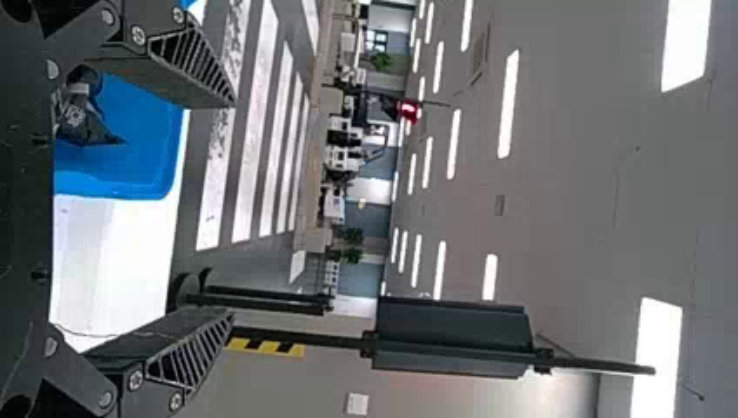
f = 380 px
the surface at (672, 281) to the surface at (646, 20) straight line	1.6 meters
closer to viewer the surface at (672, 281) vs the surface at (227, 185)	the surface at (672, 281)
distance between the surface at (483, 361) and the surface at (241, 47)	2.7 meters
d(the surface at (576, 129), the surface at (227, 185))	2.8 meters
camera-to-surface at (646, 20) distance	2.4 meters
